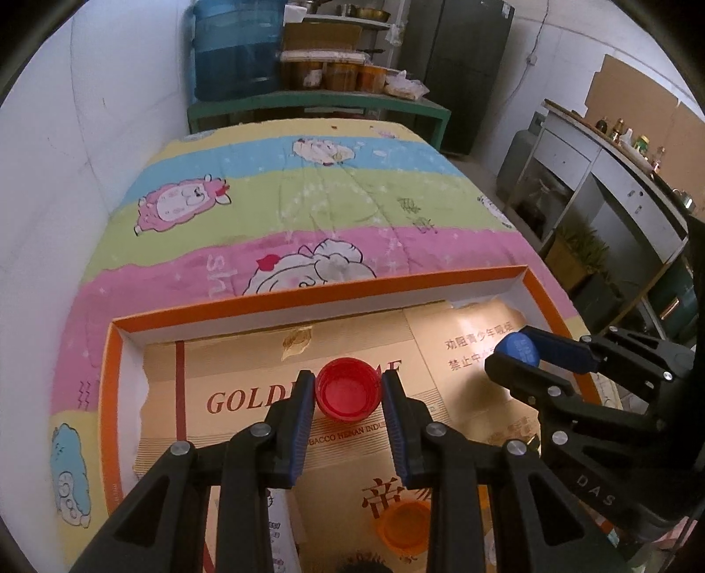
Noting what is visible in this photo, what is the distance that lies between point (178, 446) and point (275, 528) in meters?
0.062

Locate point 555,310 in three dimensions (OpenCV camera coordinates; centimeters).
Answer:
(15.8, 0.2, 16.4)

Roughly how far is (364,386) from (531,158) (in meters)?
1.430

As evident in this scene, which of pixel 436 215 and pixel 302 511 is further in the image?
pixel 436 215

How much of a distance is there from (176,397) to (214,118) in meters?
0.838

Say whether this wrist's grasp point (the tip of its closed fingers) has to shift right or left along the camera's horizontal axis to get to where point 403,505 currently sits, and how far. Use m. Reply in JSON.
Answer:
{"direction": "right", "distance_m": 0.025}

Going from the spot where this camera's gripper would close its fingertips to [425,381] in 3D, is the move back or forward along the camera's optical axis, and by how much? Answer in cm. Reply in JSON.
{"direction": "forward", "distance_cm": 2.2}

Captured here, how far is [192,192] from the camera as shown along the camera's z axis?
0.809 ft

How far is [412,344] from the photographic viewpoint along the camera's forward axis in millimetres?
166

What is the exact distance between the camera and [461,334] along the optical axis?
0.574ft

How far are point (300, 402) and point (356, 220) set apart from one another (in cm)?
18.4

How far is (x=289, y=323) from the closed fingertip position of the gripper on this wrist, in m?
0.053

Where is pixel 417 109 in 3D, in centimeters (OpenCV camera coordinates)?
(21.5, -62.3, 65.9)

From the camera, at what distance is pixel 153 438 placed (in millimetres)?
109

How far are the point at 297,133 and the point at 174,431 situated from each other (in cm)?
43.8

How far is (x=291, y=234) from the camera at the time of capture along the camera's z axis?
0.215m

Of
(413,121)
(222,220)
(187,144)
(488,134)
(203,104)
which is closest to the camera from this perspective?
(222,220)

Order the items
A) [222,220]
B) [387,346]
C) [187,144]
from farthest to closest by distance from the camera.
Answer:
1. [187,144]
2. [222,220]
3. [387,346]

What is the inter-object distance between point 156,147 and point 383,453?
1.889 feet

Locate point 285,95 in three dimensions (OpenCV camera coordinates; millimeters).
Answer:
(-173, -577, 551)

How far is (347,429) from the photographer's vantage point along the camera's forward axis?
13.2 centimetres

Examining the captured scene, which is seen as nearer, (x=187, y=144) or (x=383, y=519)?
(x=383, y=519)

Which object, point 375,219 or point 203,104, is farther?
point 203,104

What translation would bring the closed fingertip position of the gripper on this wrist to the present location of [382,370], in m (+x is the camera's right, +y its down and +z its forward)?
(0.019, 0.002, 0.023)

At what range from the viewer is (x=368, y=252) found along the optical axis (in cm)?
21.2

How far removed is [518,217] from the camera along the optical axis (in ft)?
3.823

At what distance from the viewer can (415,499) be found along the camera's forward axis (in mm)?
102
